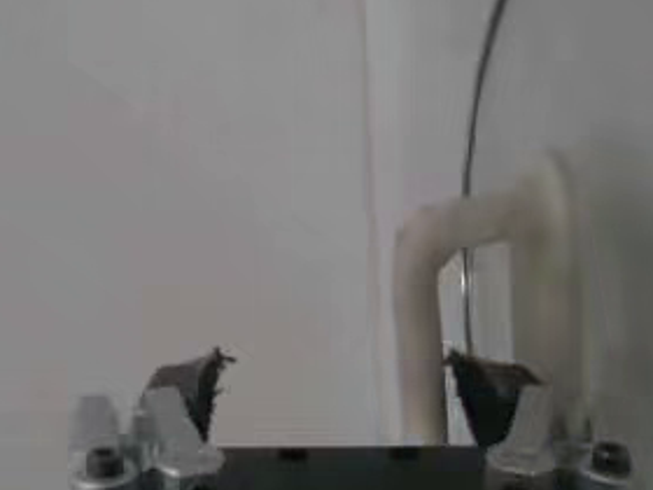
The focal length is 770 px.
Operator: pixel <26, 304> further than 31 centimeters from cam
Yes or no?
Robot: Yes
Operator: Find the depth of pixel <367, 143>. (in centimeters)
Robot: 52.6 centimeters
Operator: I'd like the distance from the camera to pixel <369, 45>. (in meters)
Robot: 0.515 meters
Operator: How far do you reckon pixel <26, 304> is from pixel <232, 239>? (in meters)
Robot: 0.141 meters
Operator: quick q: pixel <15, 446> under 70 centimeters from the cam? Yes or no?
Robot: Yes
